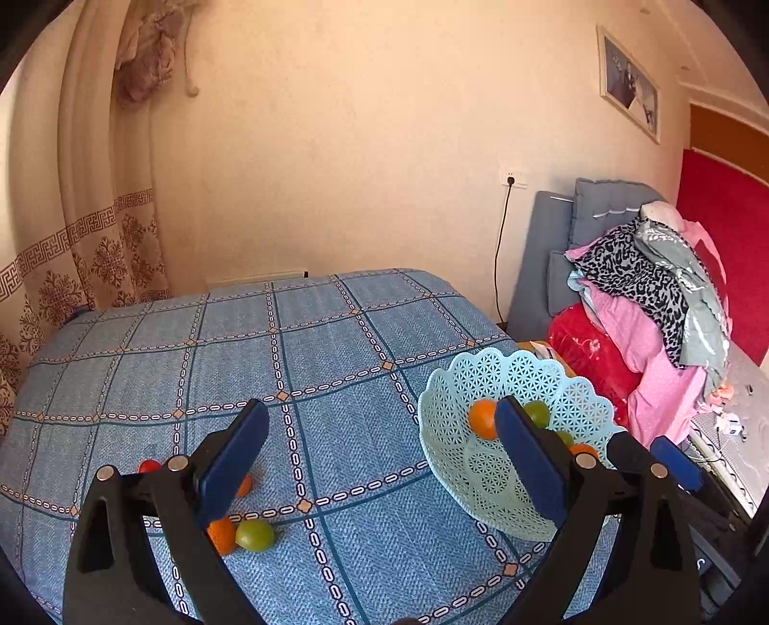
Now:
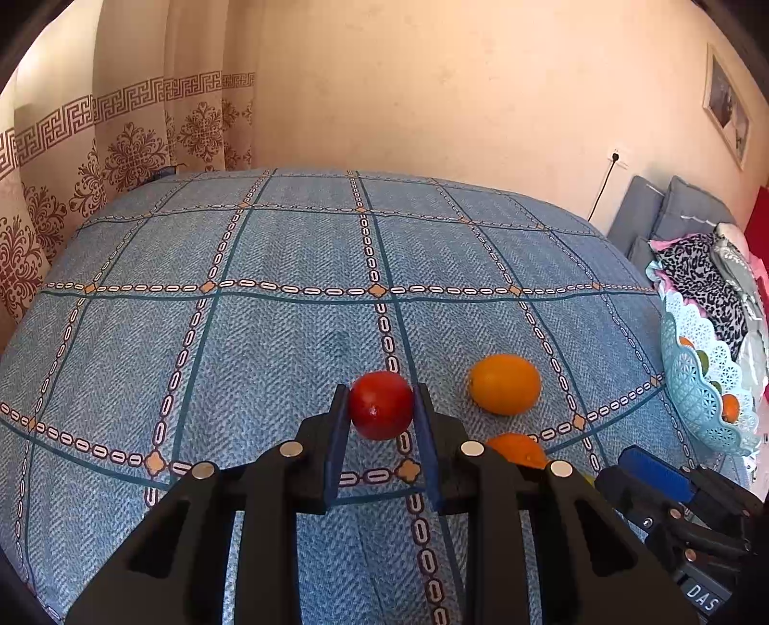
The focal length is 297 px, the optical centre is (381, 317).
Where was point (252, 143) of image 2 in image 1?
[161, 254]
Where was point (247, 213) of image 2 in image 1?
[119, 358]
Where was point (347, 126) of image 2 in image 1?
[238, 224]
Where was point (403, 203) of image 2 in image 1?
[225, 326]
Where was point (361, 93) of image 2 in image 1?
[244, 190]
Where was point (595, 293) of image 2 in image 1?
[383, 373]
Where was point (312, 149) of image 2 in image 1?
[213, 251]
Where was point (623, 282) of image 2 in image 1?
[443, 344]
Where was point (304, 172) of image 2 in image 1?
[168, 305]
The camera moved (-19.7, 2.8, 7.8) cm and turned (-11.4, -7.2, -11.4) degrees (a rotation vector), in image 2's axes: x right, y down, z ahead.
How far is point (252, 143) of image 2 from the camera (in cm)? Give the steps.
Same point in image 1: (161, 254)
Lens distortion: too large to triangulate
Depth by eye ≈ 83.3 cm
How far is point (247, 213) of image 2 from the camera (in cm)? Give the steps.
Same point in image 1: (119, 358)
Lens distortion: too large to triangulate
Depth by eye ≈ 26.2 cm
